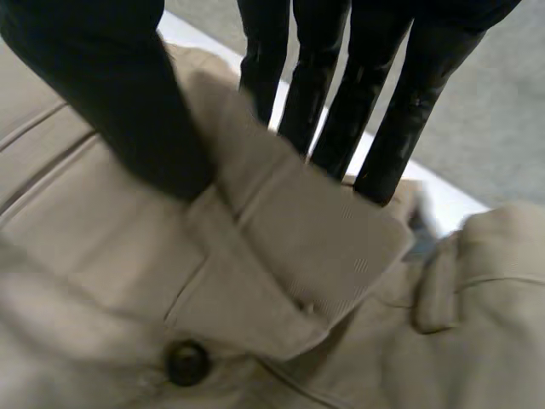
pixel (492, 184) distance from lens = 49.1 centimeters.
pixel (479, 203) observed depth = 50.6 centimeters.
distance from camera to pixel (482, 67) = 45.3 centimeters.
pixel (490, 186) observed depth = 49.3 centimeters.
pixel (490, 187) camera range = 49.3 centimeters.
